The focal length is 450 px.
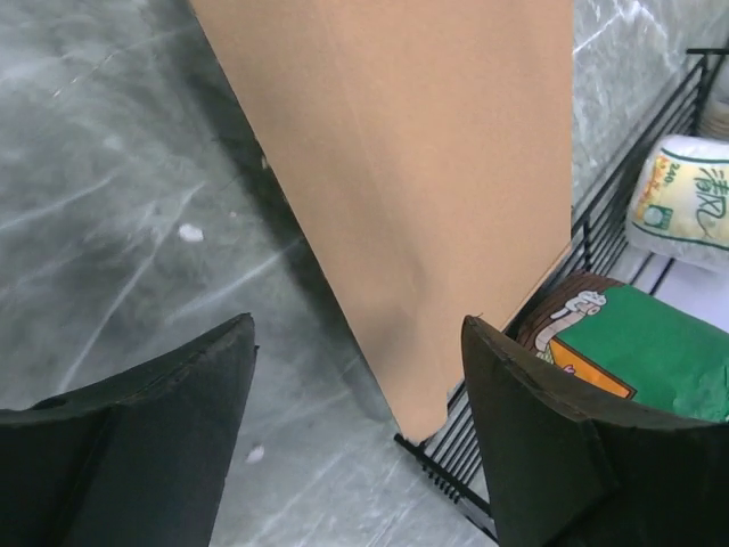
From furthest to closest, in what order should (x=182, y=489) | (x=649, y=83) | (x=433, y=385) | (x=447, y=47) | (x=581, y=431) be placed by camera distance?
(x=649, y=83), (x=433, y=385), (x=447, y=47), (x=182, y=489), (x=581, y=431)

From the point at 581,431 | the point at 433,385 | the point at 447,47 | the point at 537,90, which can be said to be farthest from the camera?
the point at 433,385

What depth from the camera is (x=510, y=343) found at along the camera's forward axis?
4.62 inches

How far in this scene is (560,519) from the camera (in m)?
0.073

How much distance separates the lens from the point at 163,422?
3.41 inches

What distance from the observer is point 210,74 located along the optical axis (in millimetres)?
132

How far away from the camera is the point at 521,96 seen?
19.0cm

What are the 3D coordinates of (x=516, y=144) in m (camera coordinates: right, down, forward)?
(0.064, -0.057, 0.199)

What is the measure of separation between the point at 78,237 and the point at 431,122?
0.116 metres

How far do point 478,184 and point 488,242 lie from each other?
32 millimetres

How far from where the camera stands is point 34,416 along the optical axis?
0.066 m

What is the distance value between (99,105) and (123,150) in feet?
0.041

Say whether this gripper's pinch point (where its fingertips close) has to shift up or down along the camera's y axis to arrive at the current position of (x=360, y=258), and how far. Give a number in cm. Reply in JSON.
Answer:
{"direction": "up", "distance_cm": 2.3}

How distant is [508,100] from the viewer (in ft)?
0.606

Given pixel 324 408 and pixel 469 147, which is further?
pixel 324 408

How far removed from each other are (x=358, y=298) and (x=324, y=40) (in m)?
0.085

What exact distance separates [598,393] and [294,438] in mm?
158

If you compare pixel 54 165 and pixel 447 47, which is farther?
pixel 447 47

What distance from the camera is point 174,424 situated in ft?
0.300

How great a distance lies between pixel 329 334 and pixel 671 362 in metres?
0.197

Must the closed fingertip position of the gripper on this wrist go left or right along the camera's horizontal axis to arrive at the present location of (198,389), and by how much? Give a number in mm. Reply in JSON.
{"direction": "left", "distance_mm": 35}

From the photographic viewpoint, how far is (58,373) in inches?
5.13

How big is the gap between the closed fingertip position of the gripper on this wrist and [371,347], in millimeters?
33

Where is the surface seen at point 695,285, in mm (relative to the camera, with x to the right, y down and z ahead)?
(423, 19, 582)

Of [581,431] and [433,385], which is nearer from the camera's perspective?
[581,431]

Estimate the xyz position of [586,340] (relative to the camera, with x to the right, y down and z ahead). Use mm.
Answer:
(133, 43, 278)

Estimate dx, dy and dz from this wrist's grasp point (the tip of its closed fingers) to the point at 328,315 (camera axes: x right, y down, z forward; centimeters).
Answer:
(-1.4, 0.1, 5.0)
